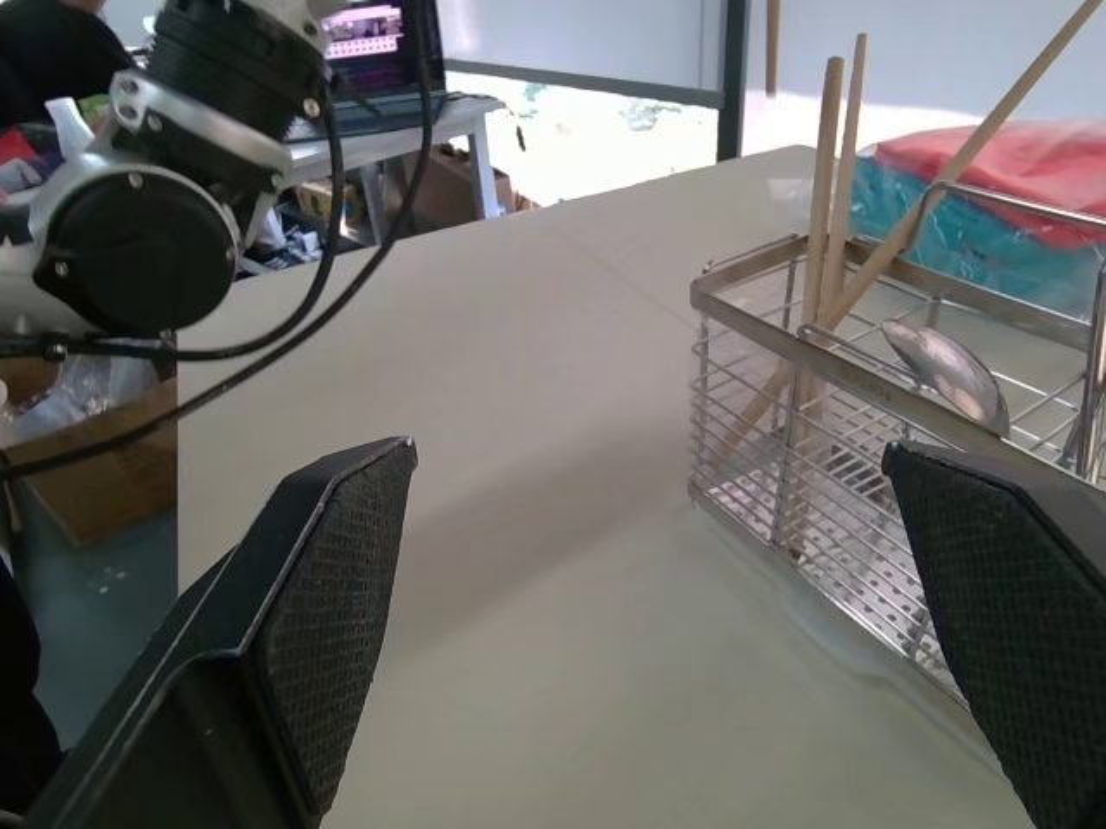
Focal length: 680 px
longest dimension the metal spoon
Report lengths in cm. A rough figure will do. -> 5
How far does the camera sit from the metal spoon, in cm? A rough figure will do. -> 20
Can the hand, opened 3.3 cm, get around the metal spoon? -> yes
